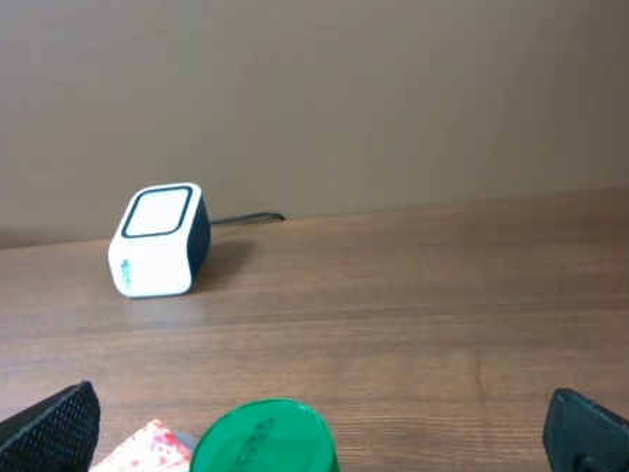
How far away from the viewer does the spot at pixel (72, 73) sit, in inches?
23.0 inches
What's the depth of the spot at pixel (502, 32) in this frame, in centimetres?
51.7 centimetres
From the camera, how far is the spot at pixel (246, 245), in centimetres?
59.2 centimetres
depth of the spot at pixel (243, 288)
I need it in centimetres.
50.1 centimetres
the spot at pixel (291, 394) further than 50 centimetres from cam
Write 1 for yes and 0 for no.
0
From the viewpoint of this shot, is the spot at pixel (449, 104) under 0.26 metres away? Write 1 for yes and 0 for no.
0
